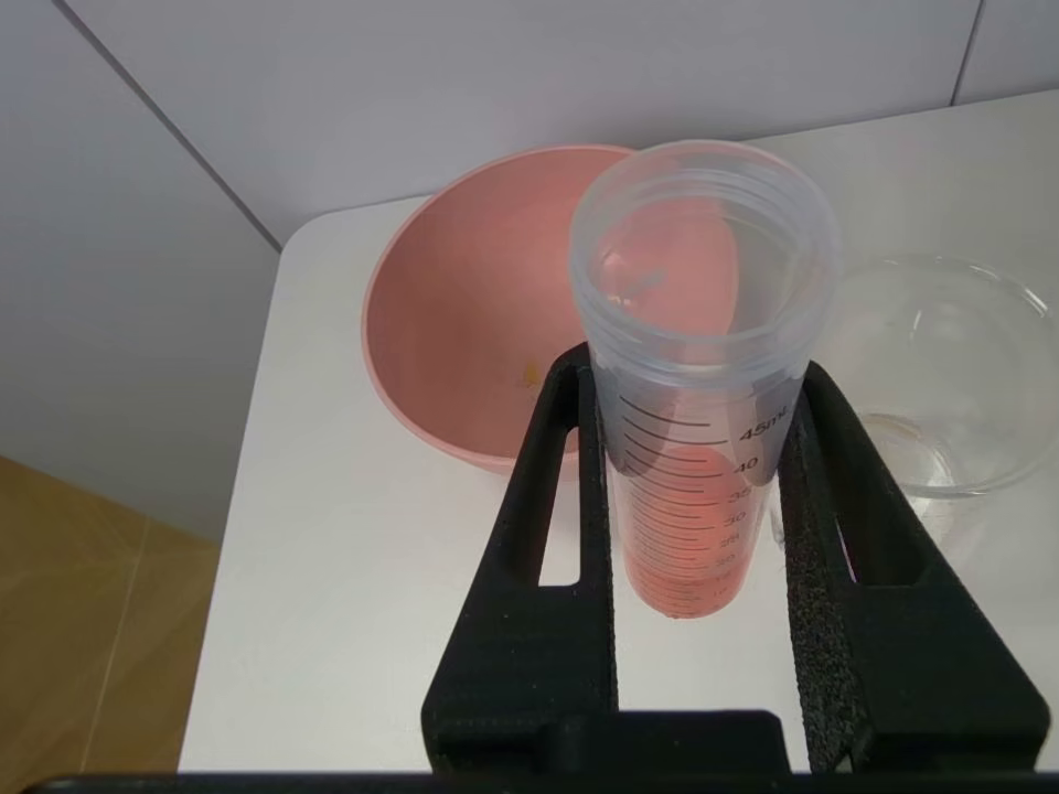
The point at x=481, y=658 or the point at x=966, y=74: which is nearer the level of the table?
point at x=966, y=74
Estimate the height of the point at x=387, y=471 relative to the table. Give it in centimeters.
0.0
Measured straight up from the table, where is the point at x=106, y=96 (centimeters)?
10.2
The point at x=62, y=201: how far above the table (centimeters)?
5.0
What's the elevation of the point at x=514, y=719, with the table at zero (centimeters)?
22.4
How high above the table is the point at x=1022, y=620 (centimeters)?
0.0
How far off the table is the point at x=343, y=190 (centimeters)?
1.7
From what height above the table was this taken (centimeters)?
29.4
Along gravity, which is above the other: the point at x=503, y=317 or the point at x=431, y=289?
point at x=431, y=289
